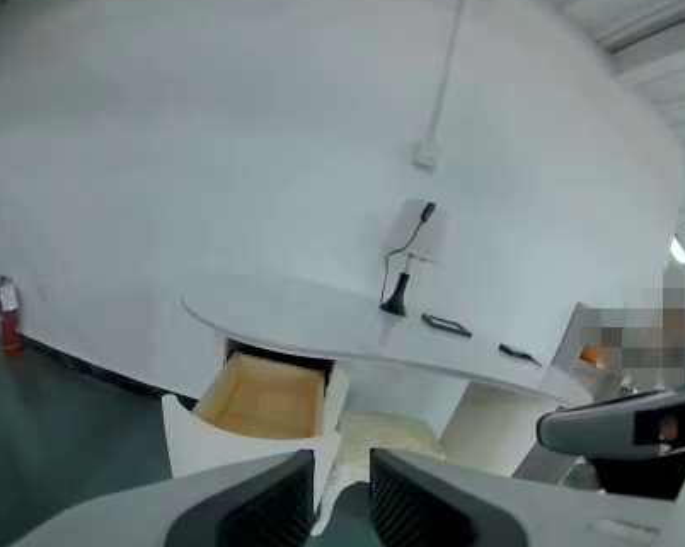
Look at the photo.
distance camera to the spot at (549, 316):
105 cm
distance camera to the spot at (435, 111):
93 cm
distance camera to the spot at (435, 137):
94 cm
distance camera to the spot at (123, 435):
77 cm
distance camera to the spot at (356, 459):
57 cm
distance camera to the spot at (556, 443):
10 cm
